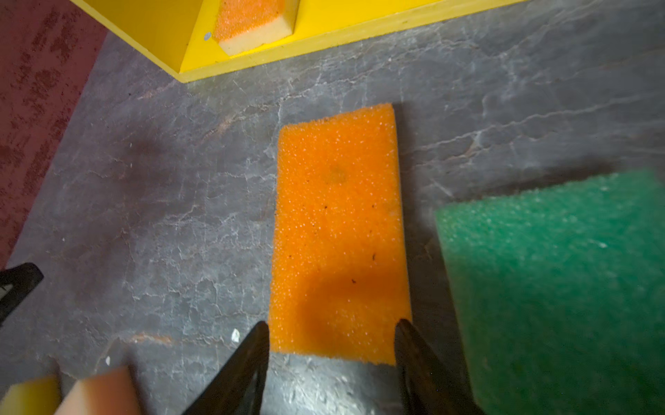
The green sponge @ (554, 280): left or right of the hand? right
